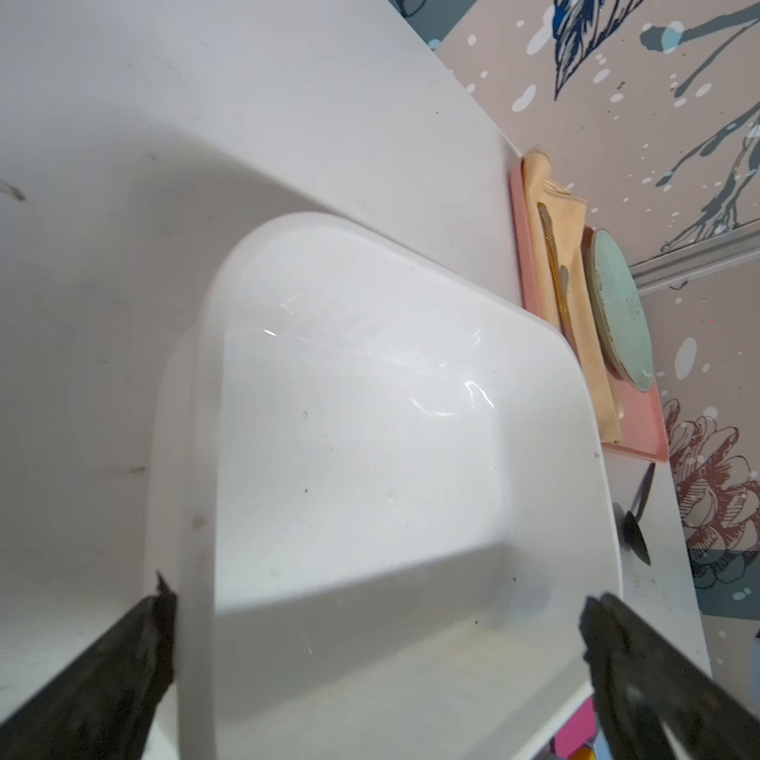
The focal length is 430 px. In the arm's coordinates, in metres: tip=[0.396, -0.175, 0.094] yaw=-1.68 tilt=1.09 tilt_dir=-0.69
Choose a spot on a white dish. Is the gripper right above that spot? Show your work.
White dish: at (380, 500)
Spot straight below the gripper: (213, 591)
Offset right in the image ≈ 0.077 m
Offset up in the image ≈ 0.033 m
Image right, in the arm's axes = (cos(yaw), sin(yaw)) = (cos(-1.68), sin(-1.68)) = (-0.109, -0.994)
Image up, in the arm's axes = (-sin(yaw), cos(yaw)) = (0.994, -0.109)
Move = offset right × image right + offset up × image up = 0.077 × (-0.109, -0.994) + 0.033 × (0.994, -0.109) = (0.024, -0.080) m
Target = tip + move = (0.396, -0.175) + (0.024, -0.080) = (0.420, -0.255) m
Distance to move = √(0.024² + (-0.080)²) = 0.084 m
Lined up (within 0.02 m)? 0.084 ≥ 0.02, so no
